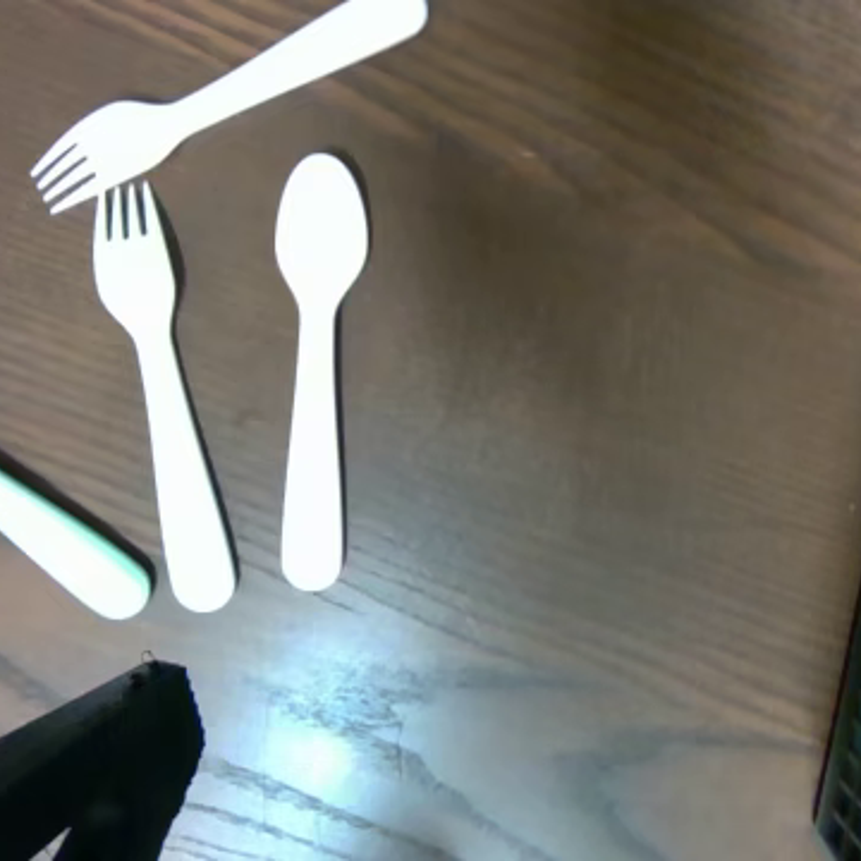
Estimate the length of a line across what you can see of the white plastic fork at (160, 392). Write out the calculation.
True span: about 16.1 cm
Edges: (115, 189), (209, 610)
Apparent span = sqrt((209 - 115)^2 + (610 - 189)^2) = 431 px
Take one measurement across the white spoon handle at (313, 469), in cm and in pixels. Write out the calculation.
True span: about 10.7 cm
Edges: (313, 309), (313, 589)
Apparent span = 589 - 309 = 280 px
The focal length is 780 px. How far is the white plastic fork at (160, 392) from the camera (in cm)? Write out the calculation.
Distance from the camera = focal length * true span / apparent span = 780 * 16.1 / 431 = 29.1 cm
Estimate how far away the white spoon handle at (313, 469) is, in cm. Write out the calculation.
Distance from the camera = focal length * true span / apparent span = 780 * 10.7 / 280 = 29.8 cm
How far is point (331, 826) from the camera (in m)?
0.299
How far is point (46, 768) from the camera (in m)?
0.071
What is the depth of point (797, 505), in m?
0.318
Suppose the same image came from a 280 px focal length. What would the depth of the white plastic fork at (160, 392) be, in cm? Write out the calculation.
Distance from the camera = focal length * true span / apparent span = 280 * 16.1 / 431 = 10.5 cm
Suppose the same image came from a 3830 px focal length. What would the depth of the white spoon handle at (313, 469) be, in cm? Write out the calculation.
Distance from the camera = focal length * true span / apparent span = 3830 * 10.7 / 280 = 146.4 cm
